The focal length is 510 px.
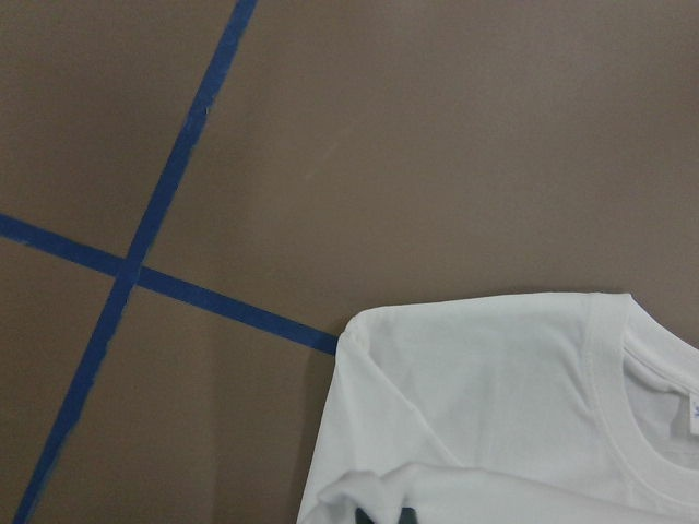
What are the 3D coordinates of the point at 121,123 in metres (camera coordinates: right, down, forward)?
(-0.116, -0.072, 0.257)

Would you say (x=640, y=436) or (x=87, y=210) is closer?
(x=87, y=210)

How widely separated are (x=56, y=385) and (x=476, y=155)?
25.3cm

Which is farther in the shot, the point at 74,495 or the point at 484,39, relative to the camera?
the point at 484,39

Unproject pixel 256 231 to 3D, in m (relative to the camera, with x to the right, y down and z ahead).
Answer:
(-0.049, -0.017, 0.267)

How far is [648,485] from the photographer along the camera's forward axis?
1.006 feet

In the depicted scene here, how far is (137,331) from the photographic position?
0.25 metres

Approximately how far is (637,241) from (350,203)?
186 millimetres

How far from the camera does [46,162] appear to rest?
249 mm

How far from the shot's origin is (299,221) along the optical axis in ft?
0.90

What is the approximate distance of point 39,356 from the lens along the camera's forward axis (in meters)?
0.24

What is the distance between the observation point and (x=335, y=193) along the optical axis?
0.28 meters

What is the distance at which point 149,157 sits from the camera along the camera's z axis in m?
0.26

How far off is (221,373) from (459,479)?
4.92 inches

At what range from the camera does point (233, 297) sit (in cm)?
26.2

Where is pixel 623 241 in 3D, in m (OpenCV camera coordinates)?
(0.171, -0.015, 0.317)

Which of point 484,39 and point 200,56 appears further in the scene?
point 484,39

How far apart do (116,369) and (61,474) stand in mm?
53

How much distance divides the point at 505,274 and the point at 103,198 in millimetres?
222

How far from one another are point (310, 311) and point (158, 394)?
0.09 meters

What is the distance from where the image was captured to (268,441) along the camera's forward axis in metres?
0.26

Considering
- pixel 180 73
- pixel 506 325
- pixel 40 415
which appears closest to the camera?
pixel 40 415

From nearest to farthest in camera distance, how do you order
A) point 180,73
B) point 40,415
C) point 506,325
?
point 40,415 < point 180,73 < point 506,325
